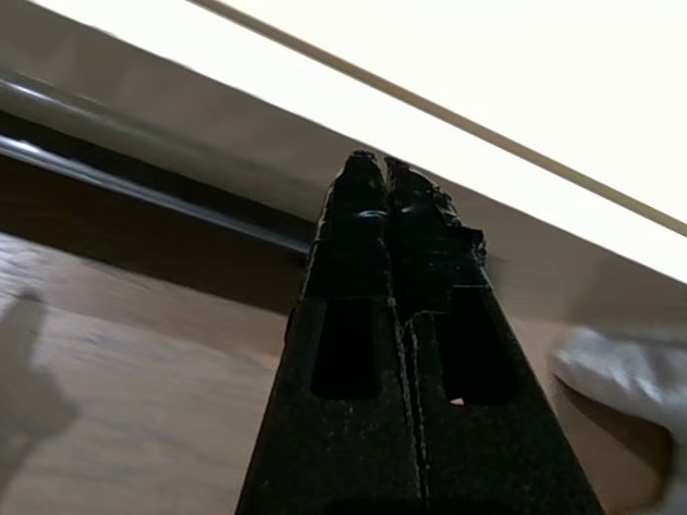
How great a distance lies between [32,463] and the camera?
21.57 inches

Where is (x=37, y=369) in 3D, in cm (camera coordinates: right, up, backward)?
(-24.3, -8.8, -54.8)

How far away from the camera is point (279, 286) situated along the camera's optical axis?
652 mm

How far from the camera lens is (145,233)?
1.929 feet

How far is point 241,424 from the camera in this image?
630 millimetres

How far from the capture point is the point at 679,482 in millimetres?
903

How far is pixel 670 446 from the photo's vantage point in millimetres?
912

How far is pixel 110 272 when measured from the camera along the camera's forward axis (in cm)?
57.4

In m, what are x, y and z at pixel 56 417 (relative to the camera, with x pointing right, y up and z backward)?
(-0.231, -0.128, -0.556)

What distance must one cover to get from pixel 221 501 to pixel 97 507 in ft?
0.347

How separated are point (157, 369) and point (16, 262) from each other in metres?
0.144

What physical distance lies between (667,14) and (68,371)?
49.0 centimetres

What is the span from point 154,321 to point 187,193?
0.962ft

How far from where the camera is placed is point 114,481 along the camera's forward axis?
57.9 cm

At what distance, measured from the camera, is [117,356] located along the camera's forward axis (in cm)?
57.8

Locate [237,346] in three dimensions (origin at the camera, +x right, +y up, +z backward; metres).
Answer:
(-0.096, -0.079, -0.629)
